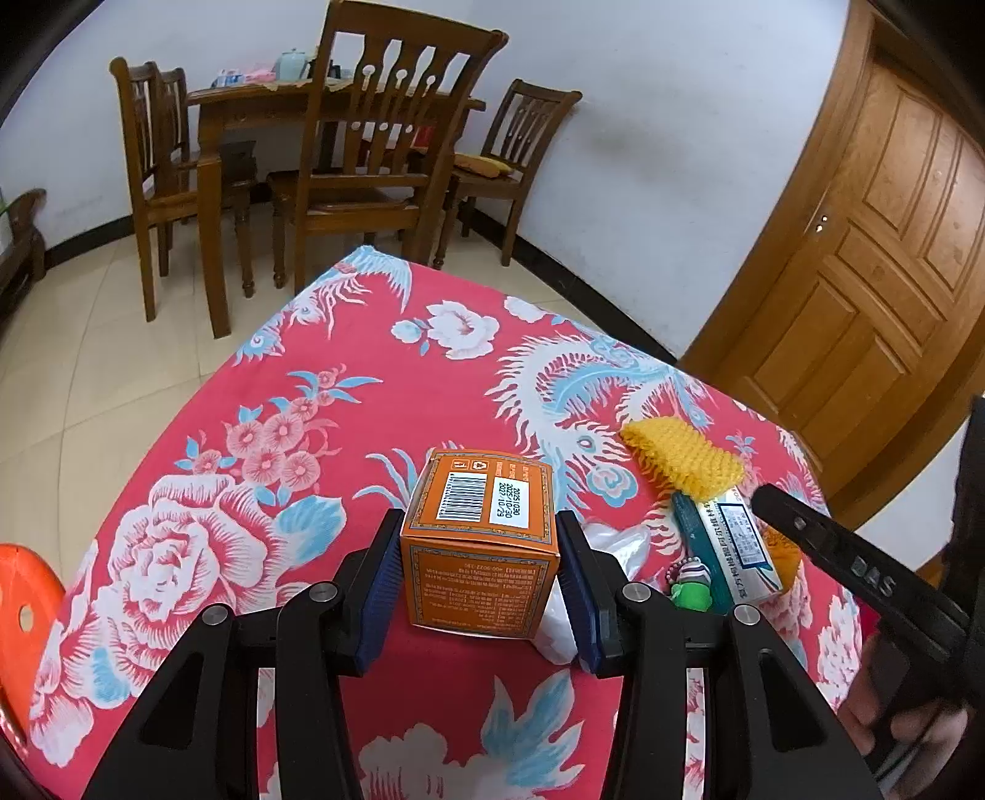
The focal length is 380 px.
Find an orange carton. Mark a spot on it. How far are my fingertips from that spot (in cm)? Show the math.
Where the fingertips would meet: at (483, 520), depth: about 13.1 cm
Orange carton: at (480, 554), depth: about 9.7 cm
Forward = object depth - fingertip depth = 9.7 - 13.1 = -3.4 cm
Right of the fingertips: about -0.1 cm
Down from the fingertips: about 0.1 cm
Straight-line distance = sqrt(forward^2 + right^2 + down^2) = sqrt((-3.4)^2 + (-0.1)^2 + 0.1^2) = 3.4 cm
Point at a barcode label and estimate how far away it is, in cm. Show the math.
Position in the image: (463, 495)
Edge pixels: (442, 493), (483, 499)
Size in the image = sqrt((483 - 442)^2 + (499 - 493)^2) = 41 px
Real size: about 1.2 cm
Distance from the camera = focal length * real size / size in the image = 380 * 1.2 / 41 = 11.1 cm
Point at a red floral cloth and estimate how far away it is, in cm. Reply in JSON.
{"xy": [278, 471], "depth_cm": 16.6}
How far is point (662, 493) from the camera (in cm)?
22.9
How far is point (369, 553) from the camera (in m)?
0.09
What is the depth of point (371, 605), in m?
0.08
